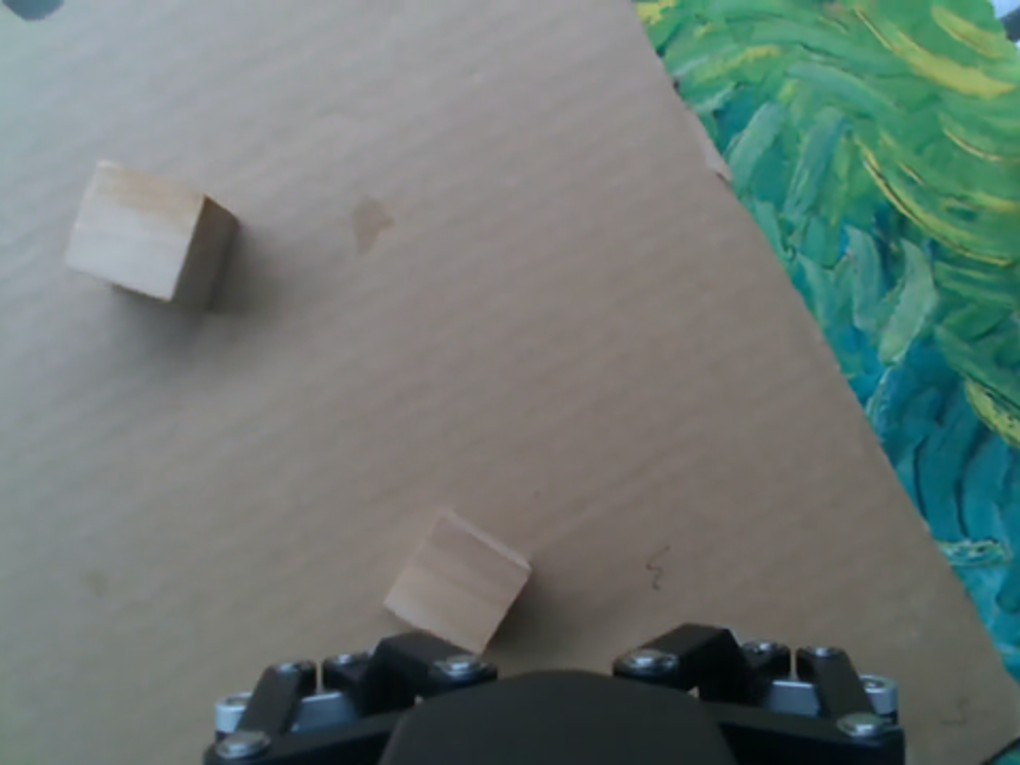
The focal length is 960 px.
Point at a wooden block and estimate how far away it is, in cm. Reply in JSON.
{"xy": [151, 236], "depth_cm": 25.7}
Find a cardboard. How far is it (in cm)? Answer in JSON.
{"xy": [502, 341], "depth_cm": 29.2}
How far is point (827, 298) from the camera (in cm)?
30.6
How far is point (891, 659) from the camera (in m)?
0.298
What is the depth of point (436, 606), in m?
0.258
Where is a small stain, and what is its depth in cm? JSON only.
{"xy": [375, 219], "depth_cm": 29.1}
